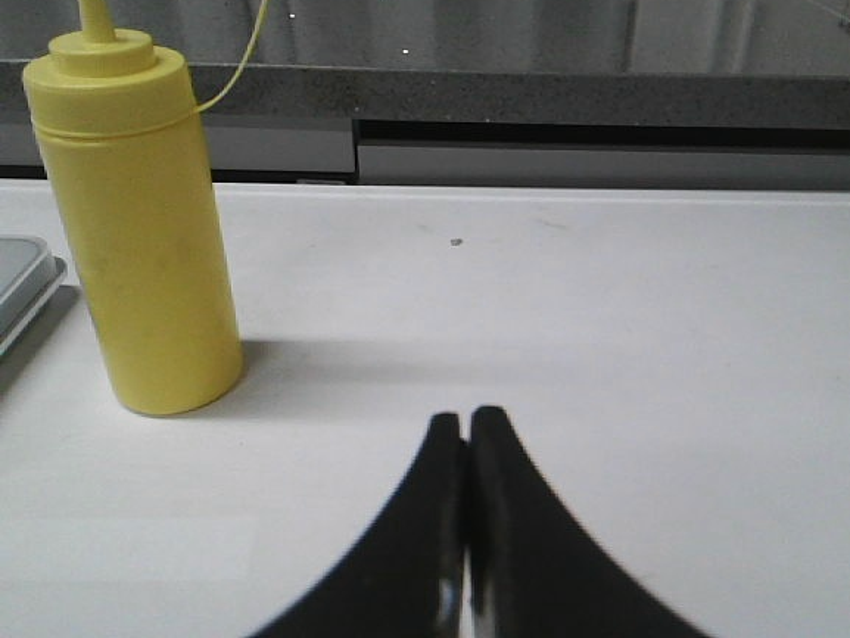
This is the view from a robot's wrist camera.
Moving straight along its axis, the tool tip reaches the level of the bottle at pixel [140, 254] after 185 mm.
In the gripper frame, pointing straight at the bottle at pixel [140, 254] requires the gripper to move down.
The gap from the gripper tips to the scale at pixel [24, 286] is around 360 mm.
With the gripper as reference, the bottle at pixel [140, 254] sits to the left.
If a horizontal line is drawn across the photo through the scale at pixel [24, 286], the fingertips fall below it.
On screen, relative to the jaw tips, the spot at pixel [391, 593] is lower.
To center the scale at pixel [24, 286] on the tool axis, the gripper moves 239 mm left and 74 mm down.
